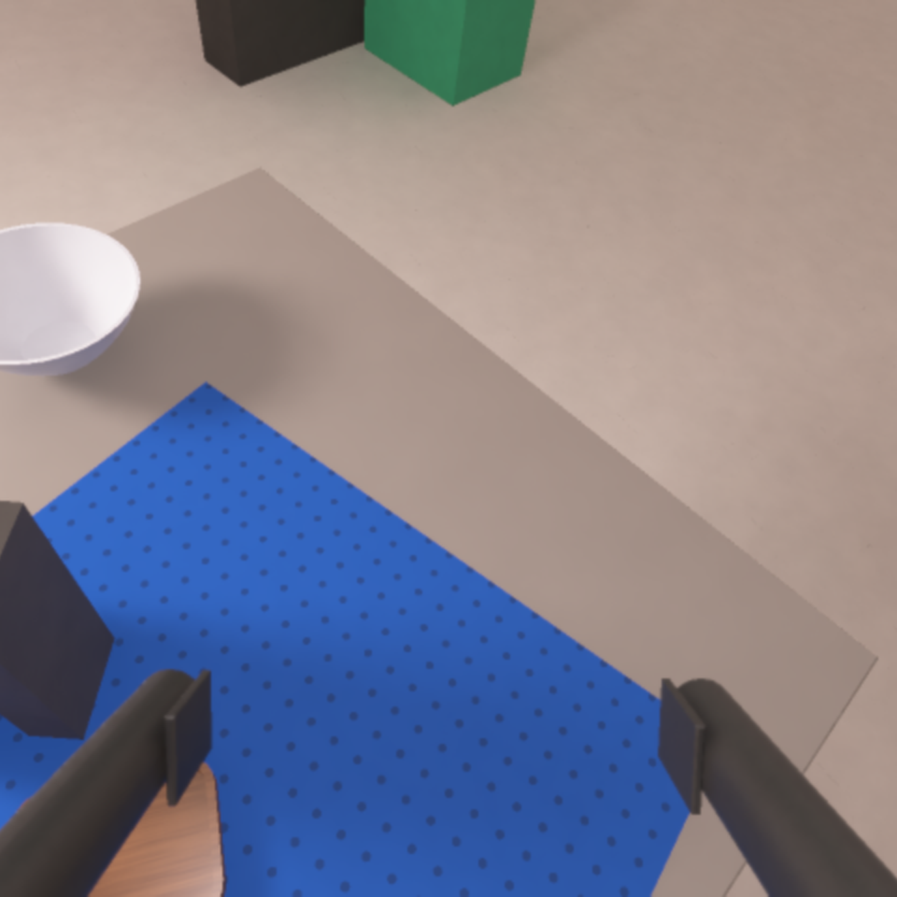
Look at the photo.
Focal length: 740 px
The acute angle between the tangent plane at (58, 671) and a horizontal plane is 90°.
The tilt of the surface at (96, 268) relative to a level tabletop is 56°.
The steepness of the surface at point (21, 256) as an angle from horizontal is 58°.
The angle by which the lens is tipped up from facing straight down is 36°.
